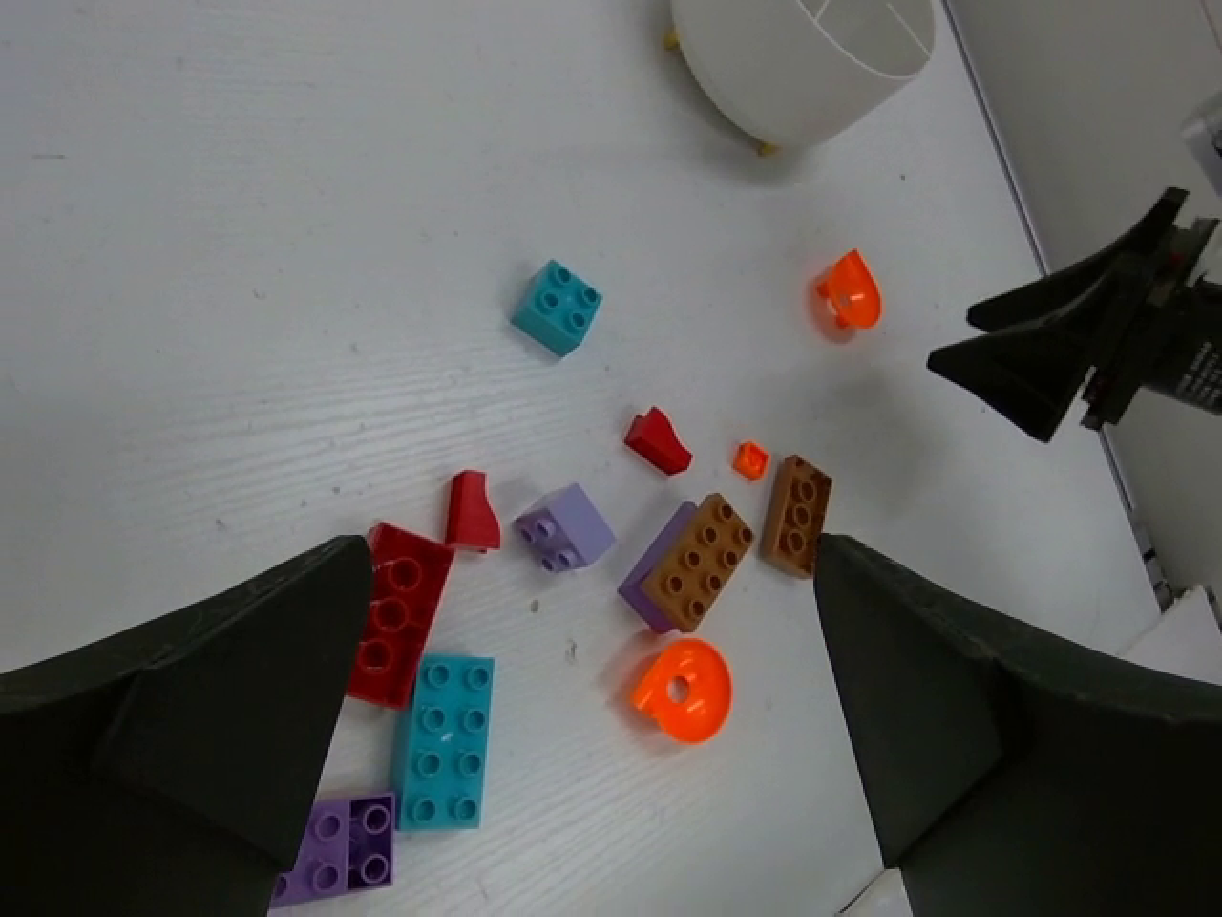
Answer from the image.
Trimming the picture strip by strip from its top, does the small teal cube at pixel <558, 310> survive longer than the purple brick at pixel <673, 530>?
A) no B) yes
A)
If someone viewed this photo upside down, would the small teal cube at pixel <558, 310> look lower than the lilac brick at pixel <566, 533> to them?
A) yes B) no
A)
